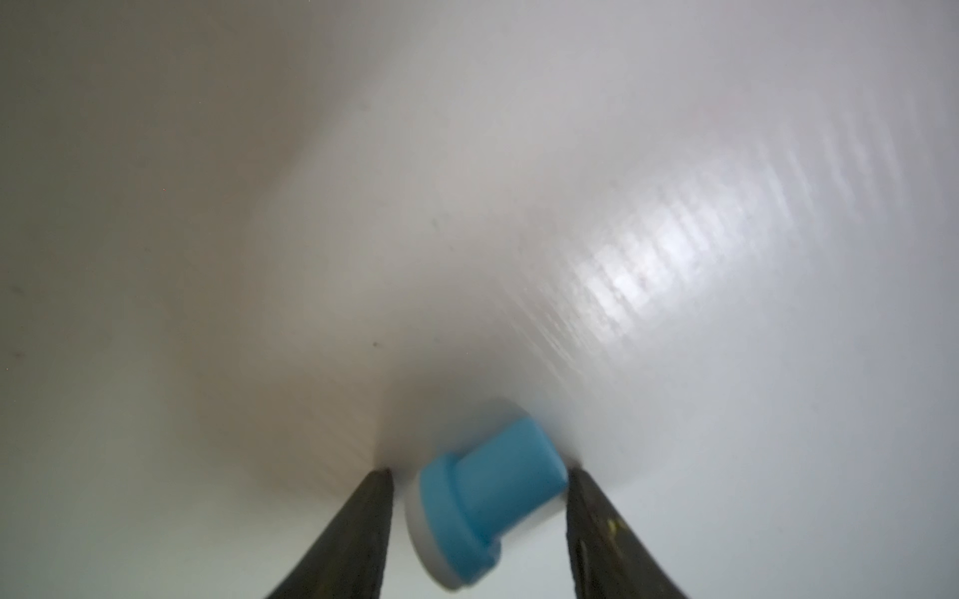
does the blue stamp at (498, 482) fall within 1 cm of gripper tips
No.
